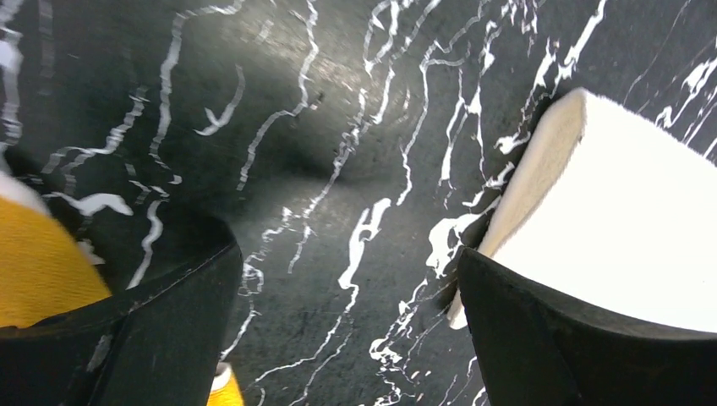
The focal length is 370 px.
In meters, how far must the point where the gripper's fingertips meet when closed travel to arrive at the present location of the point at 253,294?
0.052

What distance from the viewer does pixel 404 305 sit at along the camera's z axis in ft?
0.697

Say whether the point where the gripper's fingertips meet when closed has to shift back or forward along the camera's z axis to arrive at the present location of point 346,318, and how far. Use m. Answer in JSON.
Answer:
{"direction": "forward", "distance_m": 0.049}

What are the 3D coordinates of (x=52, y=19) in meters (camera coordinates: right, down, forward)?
(-0.084, -0.052, 0.101)

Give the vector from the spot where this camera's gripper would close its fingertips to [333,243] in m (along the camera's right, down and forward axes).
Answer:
(-0.007, -0.001, 0.024)

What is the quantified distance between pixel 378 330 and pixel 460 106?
131 millimetres

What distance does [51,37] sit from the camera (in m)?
0.103

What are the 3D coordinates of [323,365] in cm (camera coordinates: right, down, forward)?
(-1.6, 9.1, 20.8)

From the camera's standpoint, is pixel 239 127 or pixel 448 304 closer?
pixel 239 127

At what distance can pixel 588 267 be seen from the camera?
0.880 feet

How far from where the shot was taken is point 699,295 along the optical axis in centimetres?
38.3

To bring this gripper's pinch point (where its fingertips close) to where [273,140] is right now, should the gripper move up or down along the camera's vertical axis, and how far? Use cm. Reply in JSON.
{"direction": "up", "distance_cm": 4.4}

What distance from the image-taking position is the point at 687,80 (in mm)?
229

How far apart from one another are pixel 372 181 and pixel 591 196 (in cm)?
15.7

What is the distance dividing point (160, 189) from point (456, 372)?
0.780 feet

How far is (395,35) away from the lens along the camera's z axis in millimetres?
142

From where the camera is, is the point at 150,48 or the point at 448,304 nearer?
the point at 150,48

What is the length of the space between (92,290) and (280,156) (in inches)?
3.27

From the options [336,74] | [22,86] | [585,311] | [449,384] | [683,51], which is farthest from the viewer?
[449,384]

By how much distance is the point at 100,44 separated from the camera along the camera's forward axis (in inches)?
4.23

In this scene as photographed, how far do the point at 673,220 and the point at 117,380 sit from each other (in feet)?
1.240

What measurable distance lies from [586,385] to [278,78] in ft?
0.406

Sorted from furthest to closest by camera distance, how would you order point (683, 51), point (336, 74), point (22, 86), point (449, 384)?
point (449, 384) > point (683, 51) > point (336, 74) > point (22, 86)

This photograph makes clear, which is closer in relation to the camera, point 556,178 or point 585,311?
point 585,311

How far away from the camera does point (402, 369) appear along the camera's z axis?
239 mm

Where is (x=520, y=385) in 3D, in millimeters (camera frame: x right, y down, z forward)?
(43, 45, 91)

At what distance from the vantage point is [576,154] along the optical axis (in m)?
0.174
